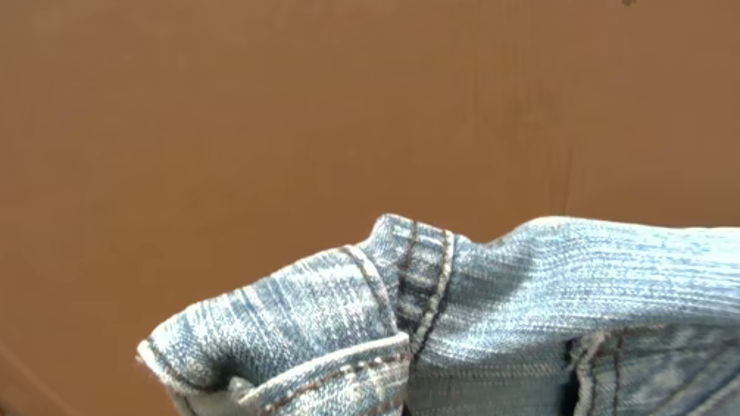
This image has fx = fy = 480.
The nearer to the camera, of pixel [130, 156] and pixel [13, 16], is pixel [13, 16].
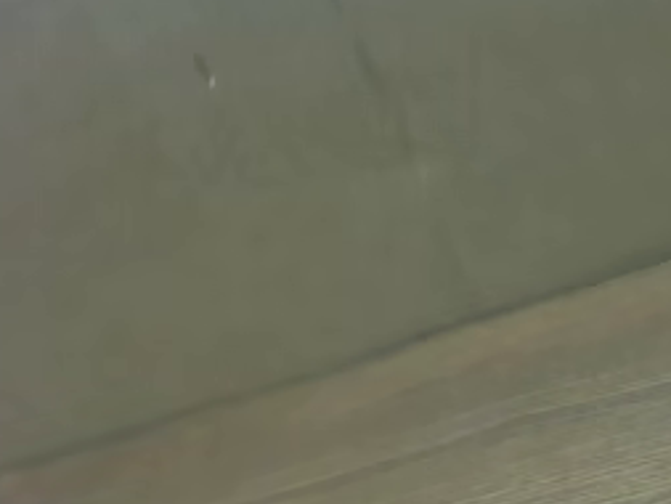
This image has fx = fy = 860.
The nearer to the camera, of pixel [218, 287] and pixel [629, 43], is pixel [629, 43].
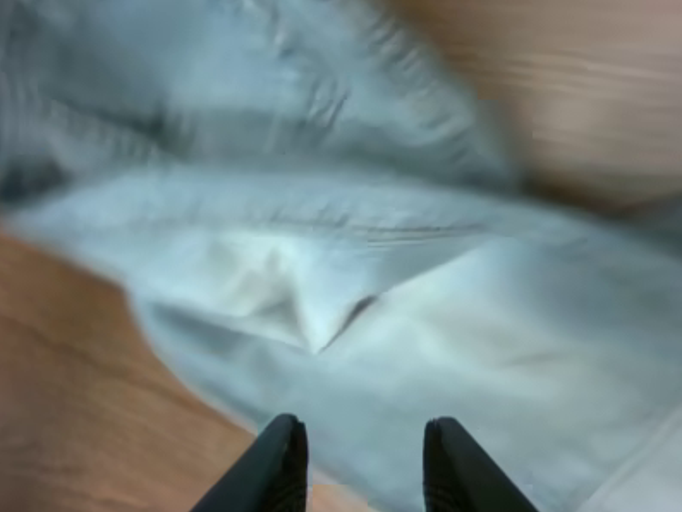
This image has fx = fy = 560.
The nearer to the camera, of pixel [188, 292] and pixel [378, 397], is pixel [378, 397].
